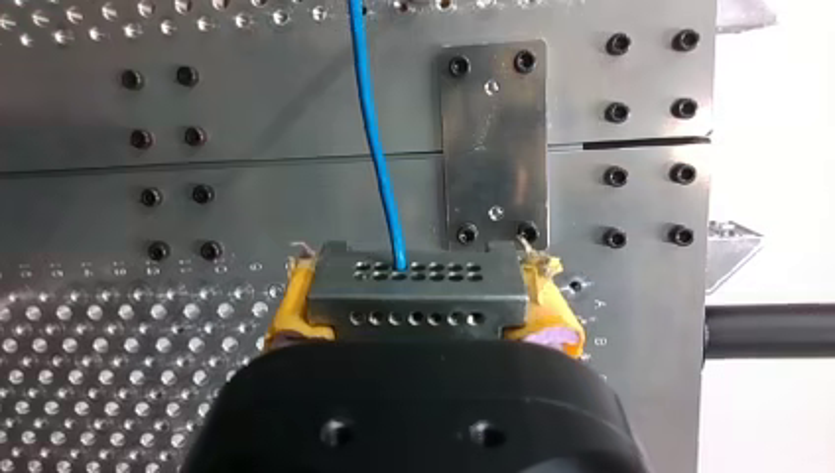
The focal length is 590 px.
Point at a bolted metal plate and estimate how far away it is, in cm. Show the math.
Pixel: (491, 73)
Endpoints: (444, 144), (546, 144)
Span in the image = 546 - 444 = 102 px
True span ≈ 5.3 cm
Distance from the camera = focal length * true span / span in the image = 590 * 5.3 / 102 = 30.7 cm
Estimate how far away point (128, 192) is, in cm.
33.0
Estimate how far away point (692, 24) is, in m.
0.289
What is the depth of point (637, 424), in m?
0.335
